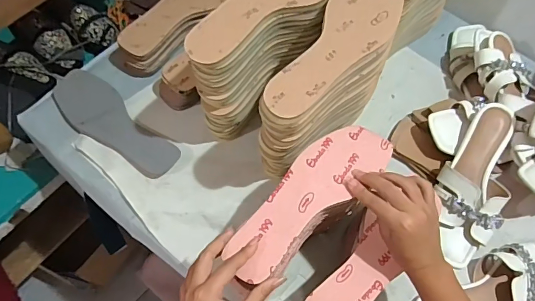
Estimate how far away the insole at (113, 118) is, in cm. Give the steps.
Opposite edges: (61, 78), (164, 174)
True span: about 22.2 cm
Span in pixels = sqrt((164 - 61)^2 + (174 - 78)^2) = 141 px
Focal length: about 400 px
Distance from the camera = focal length * true span / span in pixels = 400 * 22.2 / 141 = 63.0 cm
